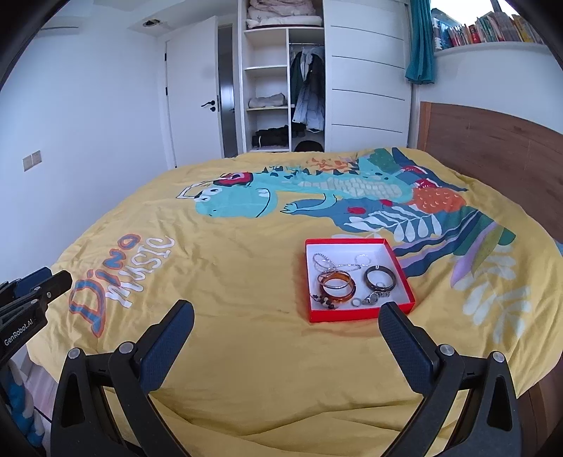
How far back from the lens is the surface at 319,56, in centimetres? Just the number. 125.1
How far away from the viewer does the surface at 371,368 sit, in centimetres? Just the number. 27.4
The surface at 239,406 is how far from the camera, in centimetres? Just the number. 23.6
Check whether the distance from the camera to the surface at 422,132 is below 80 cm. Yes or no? no
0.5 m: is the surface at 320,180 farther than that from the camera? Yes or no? yes
